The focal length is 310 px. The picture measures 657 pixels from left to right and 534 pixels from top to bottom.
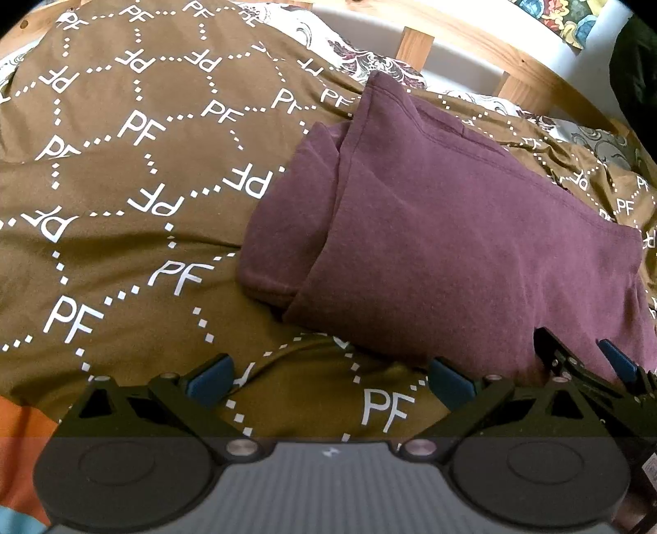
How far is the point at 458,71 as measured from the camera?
1.243 ft

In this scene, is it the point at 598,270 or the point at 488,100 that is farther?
the point at 488,100

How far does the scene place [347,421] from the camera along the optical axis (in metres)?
0.14

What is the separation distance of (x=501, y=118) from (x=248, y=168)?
1.061ft

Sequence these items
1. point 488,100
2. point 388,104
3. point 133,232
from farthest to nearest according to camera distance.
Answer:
1. point 488,100
2. point 388,104
3. point 133,232

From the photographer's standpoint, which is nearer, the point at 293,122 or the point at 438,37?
the point at 293,122

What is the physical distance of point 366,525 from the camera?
0.04m

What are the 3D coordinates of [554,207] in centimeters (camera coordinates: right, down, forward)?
(25.0, -8.8, 27.4)

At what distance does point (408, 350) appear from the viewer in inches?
6.61

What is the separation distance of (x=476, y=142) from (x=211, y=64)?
283 mm

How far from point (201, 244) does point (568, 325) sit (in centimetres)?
30.0

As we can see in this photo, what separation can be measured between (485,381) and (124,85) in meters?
0.30

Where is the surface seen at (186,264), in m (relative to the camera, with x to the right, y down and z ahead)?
(-0.088, -0.012, 0.167)

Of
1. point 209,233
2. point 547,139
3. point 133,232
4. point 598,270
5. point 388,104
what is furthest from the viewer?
point 547,139

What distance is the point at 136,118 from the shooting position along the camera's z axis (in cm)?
17.0

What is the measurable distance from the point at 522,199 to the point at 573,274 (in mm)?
96

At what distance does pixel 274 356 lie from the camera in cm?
14.9

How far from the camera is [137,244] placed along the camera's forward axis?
0.15 meters

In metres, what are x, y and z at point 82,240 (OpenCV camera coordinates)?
(-0.141, -0.025, 0.126)

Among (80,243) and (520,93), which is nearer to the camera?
(80,243)

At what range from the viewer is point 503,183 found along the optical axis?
0.27 metres

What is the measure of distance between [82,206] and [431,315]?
0.702 feet

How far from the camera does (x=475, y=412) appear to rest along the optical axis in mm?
72
